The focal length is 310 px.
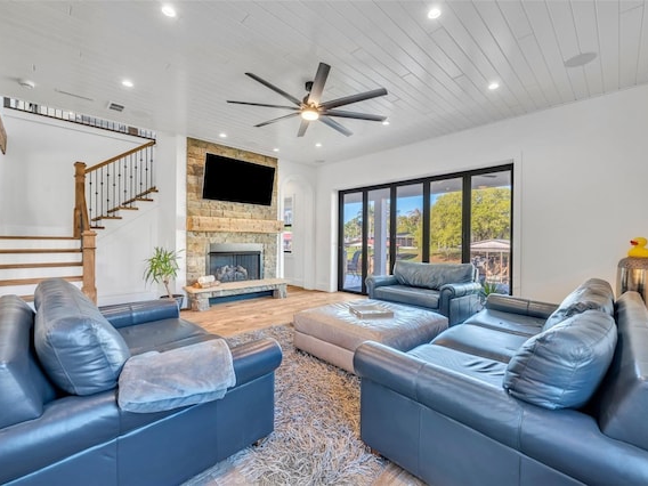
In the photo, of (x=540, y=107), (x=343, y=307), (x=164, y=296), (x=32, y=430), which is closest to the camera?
(x=32, y=430)

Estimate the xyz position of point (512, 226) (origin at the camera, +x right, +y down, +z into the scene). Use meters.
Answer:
(2.71, -0.24, 4.49)

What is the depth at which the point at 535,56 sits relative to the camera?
115 inches

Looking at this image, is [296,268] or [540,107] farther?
[296,268]

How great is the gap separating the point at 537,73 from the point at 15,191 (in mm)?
7371

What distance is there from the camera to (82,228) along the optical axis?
16.3ft

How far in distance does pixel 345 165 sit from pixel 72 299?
19.0 feet

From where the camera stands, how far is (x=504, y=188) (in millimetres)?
4718

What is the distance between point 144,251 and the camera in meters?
5.52

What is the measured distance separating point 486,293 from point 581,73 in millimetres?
2888

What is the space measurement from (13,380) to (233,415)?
901mm

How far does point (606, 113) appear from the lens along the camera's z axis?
3667 mm

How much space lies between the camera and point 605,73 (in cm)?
321

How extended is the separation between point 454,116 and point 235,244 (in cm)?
436

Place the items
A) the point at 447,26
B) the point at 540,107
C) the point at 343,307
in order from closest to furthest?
the point at 447,26 < the point at 343,307 < the point at 540,107

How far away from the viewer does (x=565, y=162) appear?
4004mm

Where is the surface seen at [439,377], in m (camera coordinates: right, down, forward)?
(0.52, 0.60, 1.40)

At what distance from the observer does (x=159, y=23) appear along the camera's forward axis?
253cm

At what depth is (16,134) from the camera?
497 centimetres

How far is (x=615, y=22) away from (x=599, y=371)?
113 inches

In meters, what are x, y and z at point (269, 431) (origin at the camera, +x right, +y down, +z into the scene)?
(-0.31, 1.07, 1.79)

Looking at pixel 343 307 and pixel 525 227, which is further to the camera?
pixel 525 227
